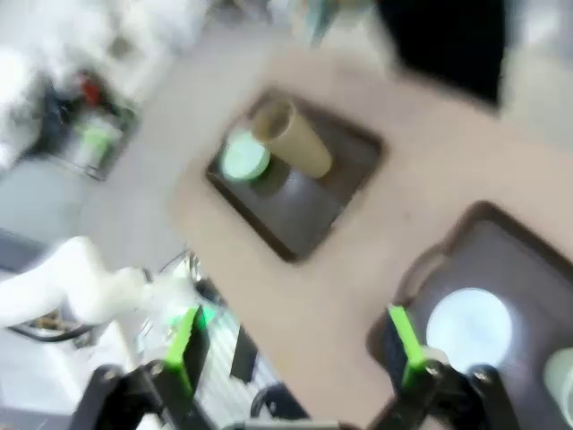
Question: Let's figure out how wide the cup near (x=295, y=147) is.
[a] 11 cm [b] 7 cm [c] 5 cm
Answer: [b] 7 cm

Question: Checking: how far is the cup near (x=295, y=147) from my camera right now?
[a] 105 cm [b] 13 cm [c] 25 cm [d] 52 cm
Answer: [d] 52 cm

